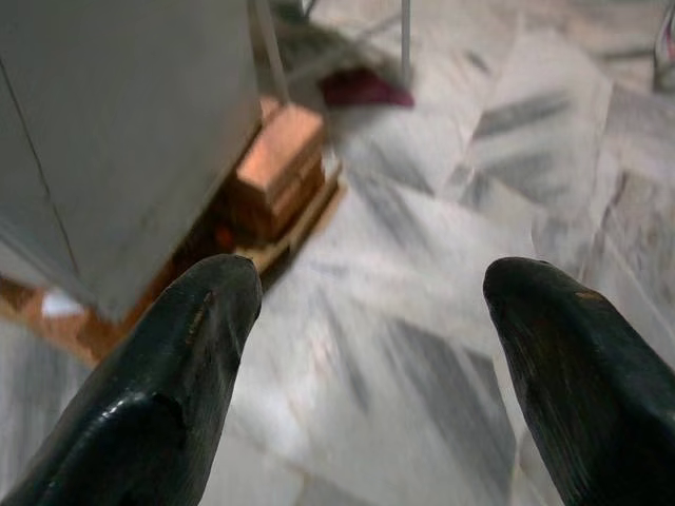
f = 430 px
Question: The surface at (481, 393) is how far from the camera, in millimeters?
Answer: Approximately 766 mm

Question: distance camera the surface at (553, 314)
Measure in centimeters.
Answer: Approximately 7.2 cm

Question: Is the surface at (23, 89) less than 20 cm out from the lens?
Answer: No

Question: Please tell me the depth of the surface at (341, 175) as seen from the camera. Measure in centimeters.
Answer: Approximately 98.0 cm

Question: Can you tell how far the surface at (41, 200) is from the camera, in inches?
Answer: Approximately 15.6 in

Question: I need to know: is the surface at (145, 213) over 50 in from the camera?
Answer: No

